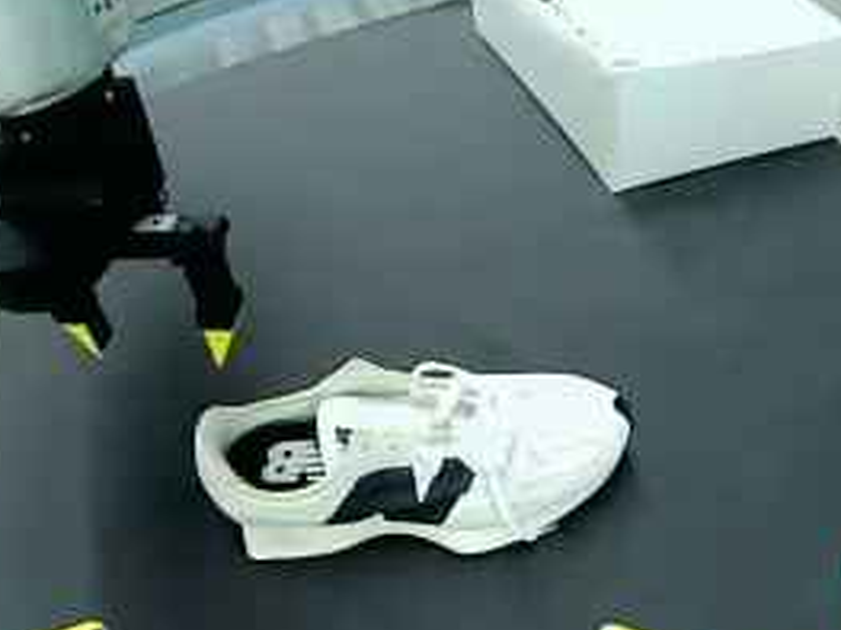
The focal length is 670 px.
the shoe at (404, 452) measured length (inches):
11.0
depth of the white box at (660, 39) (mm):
653
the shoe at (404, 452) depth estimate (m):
0.405
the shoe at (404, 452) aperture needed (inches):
4.4
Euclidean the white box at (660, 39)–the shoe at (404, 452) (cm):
61.1
